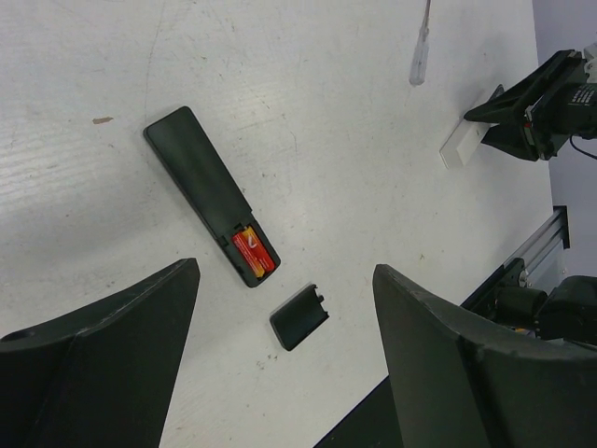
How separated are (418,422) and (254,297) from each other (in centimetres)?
23.3

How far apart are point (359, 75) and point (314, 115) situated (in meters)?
0.078

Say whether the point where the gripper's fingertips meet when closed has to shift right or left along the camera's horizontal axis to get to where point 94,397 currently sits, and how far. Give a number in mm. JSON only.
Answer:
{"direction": "left", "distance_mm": 38}

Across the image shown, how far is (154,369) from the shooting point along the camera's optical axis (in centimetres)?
10.7

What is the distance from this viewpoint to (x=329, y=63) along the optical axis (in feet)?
1.155

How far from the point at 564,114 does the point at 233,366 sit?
43.2cm

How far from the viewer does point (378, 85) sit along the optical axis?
394 mm

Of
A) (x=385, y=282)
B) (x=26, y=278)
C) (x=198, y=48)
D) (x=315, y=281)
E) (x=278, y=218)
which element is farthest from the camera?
(x=315, y=281)

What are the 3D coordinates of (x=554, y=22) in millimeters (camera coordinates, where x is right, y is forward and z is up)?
(437, 614, 347)

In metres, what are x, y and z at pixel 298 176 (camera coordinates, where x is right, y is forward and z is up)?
(0.001, 0.337, 0.047)

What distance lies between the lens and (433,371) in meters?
0.083

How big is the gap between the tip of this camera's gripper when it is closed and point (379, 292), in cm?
3.8

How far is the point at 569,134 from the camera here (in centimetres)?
40.8

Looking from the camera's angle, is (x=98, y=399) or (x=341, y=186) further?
(x=341, y=186)

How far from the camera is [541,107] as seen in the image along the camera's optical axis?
0.397 metres

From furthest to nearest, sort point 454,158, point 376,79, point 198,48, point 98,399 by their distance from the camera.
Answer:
point 454,158, point 376,79, point 198,48, point 98,399

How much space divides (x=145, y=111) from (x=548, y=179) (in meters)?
0.722

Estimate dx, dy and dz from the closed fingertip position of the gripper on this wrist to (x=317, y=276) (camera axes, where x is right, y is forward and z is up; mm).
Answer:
(25, 209, -30)

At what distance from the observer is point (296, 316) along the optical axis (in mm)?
339

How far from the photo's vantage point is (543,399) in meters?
0.050

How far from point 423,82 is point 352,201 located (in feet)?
0.607

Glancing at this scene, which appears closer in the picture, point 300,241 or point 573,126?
point 300,241

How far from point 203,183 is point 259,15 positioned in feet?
0.503

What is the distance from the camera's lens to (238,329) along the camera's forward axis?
1.014 ft

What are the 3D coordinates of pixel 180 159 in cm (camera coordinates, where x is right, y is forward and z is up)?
(-8.2, 25.9, 4.9)

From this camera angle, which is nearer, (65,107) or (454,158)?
(65,107)

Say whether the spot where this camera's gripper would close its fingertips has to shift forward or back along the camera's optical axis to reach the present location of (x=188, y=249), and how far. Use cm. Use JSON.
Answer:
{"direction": "forward", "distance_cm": 13.0}
